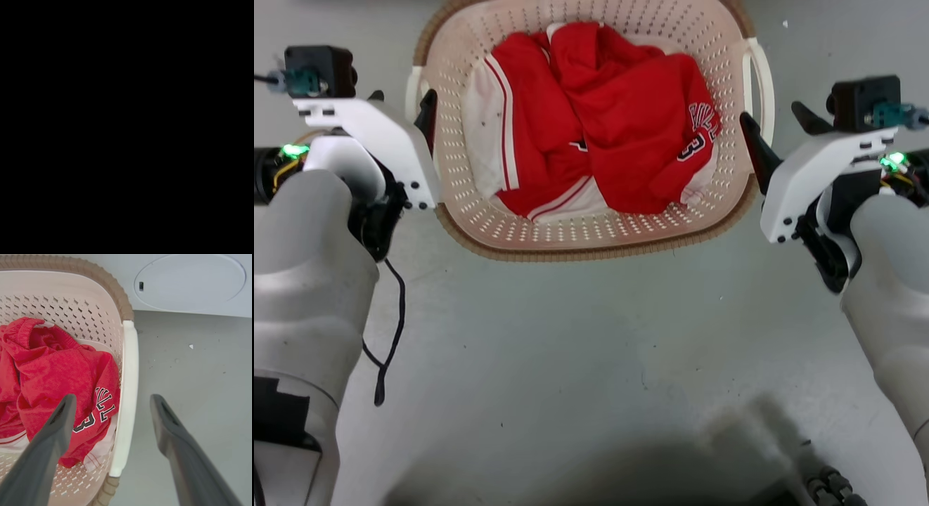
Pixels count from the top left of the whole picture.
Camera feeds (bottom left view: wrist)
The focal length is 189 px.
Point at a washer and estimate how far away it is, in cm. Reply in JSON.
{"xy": [190, 280], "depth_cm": 21.0}
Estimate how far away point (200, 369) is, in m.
0.30
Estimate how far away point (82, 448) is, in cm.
24.7
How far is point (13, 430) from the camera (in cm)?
30.0
